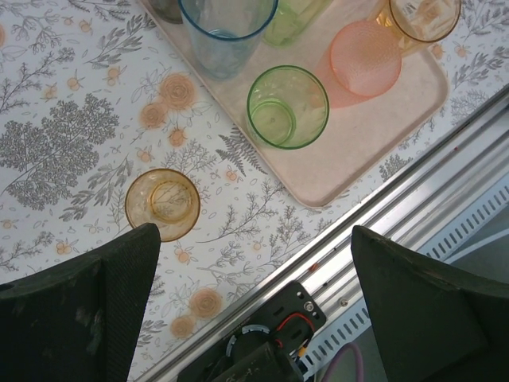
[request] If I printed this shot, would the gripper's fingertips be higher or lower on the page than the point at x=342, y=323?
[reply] higher
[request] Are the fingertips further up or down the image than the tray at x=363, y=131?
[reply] down
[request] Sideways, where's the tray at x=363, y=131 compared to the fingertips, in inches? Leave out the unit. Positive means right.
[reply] 5.7
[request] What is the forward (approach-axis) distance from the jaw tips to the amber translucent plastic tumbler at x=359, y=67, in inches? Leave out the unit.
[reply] 8.3
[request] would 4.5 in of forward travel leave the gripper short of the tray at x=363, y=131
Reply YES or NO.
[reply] YES
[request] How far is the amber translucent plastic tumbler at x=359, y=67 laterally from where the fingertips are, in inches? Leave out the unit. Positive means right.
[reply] 4.1
